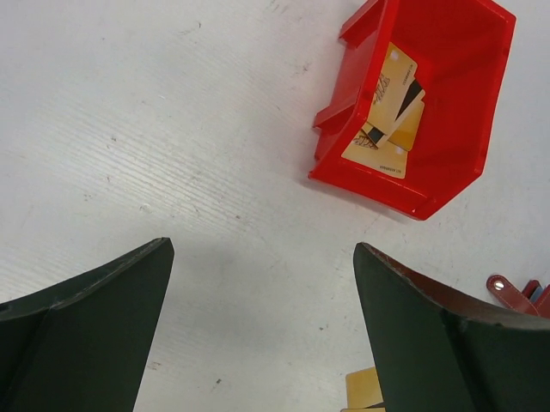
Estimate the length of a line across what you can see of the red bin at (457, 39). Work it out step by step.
Real span ≈ 12.9 cm
Edge pixels: (336, 84), (493, 118)
Apparent span = √((493 - 336)² + (118 - 84)²) = 161 px
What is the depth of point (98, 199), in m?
0.245
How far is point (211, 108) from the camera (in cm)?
27.3
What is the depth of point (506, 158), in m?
0.381
